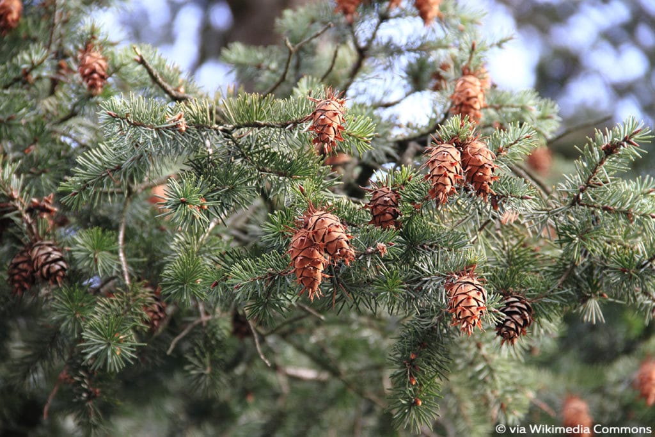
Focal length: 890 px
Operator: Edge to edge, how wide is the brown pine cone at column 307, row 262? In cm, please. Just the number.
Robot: 2.8
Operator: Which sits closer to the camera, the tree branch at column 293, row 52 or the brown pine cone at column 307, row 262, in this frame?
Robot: brown pine cone
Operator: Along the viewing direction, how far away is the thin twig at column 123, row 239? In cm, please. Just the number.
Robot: 93.3
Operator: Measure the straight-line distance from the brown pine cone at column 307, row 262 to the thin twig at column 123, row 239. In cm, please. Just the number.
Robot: 29.7
